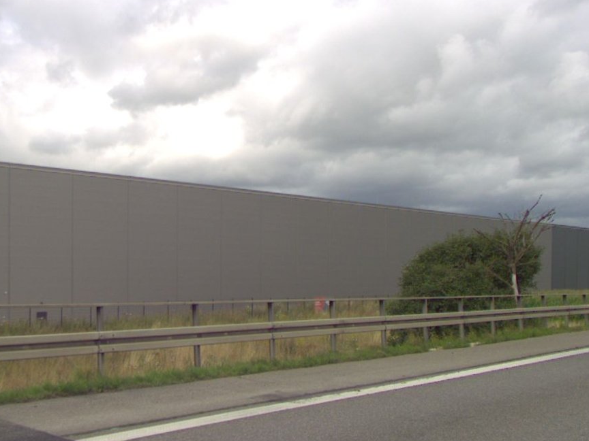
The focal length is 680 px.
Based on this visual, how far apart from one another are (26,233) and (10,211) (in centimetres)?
274

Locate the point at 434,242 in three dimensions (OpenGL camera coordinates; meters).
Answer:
(5.77, -0.97, -30.94)

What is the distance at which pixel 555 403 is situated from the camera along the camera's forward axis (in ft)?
29.4

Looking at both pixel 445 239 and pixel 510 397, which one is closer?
pixel 510 397

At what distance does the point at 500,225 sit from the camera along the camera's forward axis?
30.5 metres

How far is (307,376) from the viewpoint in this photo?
10.7 metres

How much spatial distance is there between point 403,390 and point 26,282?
200ft

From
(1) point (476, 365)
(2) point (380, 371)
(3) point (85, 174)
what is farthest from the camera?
(3) point (85, 174)

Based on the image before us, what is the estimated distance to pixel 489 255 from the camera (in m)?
30.3

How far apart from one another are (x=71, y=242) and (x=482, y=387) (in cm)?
6335

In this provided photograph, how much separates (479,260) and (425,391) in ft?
71.9

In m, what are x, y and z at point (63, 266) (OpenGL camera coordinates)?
(-23.74, -4.43, -66.95)

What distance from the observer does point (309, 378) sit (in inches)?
410

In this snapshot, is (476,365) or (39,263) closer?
(476,365)

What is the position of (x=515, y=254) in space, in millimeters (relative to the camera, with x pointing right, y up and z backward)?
(8374, -1372, -28931)

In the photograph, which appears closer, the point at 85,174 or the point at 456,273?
the point at 456,273

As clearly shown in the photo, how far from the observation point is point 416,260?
31220 mm

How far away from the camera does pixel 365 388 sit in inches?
378

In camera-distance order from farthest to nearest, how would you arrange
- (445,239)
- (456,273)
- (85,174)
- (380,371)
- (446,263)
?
(85,174) > (446,263) > (445,239) > (456,273) > (380,371)

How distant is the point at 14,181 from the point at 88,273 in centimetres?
1240

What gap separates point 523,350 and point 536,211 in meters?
14.9

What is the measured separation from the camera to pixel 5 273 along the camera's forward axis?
61.8 metres

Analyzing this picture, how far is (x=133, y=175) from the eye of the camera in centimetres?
7473
